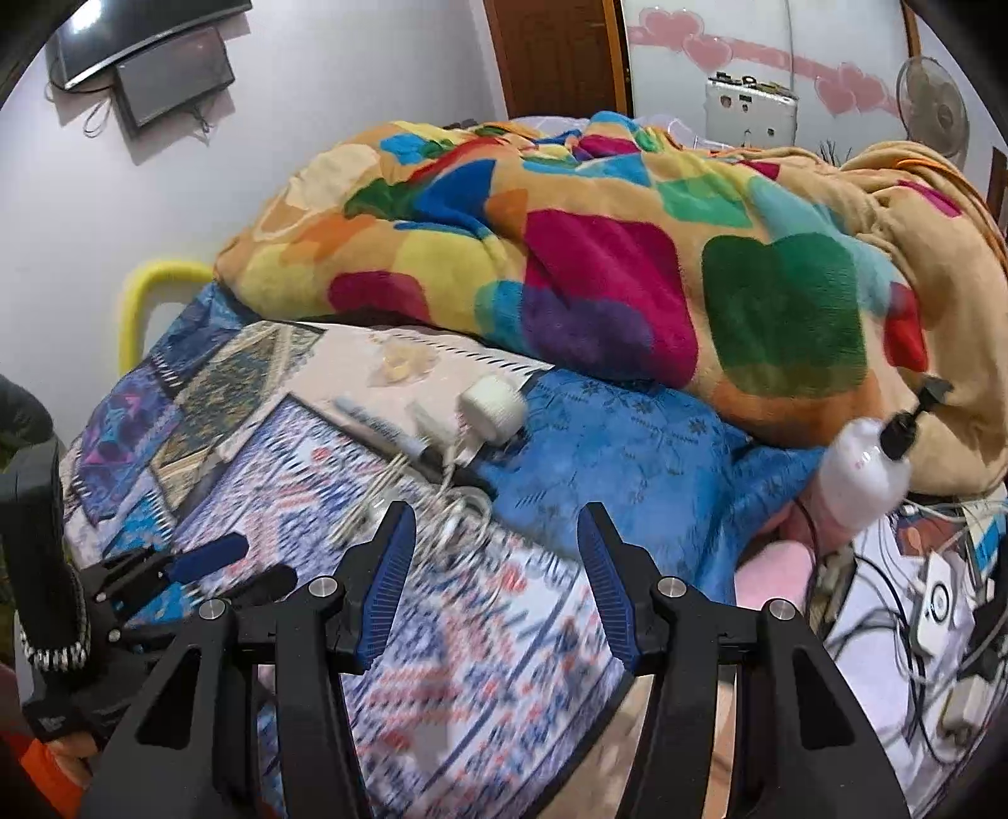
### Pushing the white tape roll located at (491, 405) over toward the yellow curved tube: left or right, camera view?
left

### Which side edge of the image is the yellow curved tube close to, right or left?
left

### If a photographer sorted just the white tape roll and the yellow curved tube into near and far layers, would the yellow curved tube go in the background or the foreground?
the background

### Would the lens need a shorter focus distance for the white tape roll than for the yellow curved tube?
yes

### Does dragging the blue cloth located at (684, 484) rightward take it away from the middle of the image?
yes

